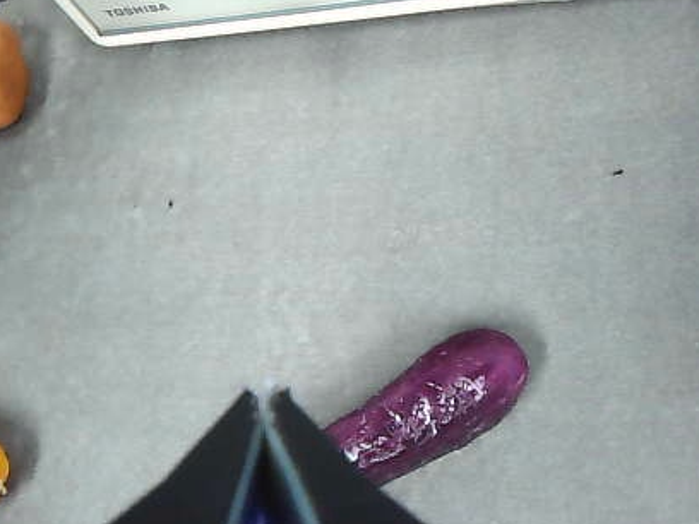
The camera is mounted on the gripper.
Left or right: which way must the jaws travel to line up with the eggplant? Answer: right
From where this photo was taken, how far away is the eggplant? In centimeters, please. Answer: 33.3
